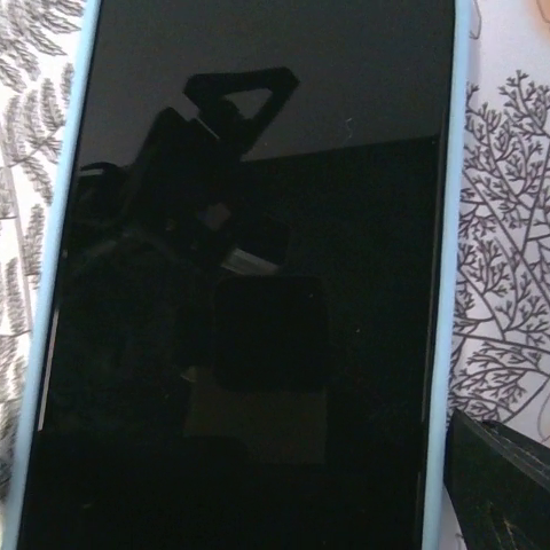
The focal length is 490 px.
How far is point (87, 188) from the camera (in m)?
0.105
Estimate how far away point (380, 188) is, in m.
0.100
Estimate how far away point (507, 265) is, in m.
0.100
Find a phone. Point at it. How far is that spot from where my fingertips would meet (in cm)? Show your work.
Where the fingertips would meet: at (228, 454), depth: about 9.5 cm
Phone: at (232, 426), depth: about 9.7 cm
Ahead = object depth - fingertip depth = 9.7 - 9.5 = 0.2 cm
Right of the fingertips: about 0.1 cm
Down from the fingertips: about -0.5 cm
Straight-line distance = sqrt(ahead^2 + right^2 + down^2) = sqrt(0.2^2 + 0.1^2 + (-0.5)^2) = 0.5 cm
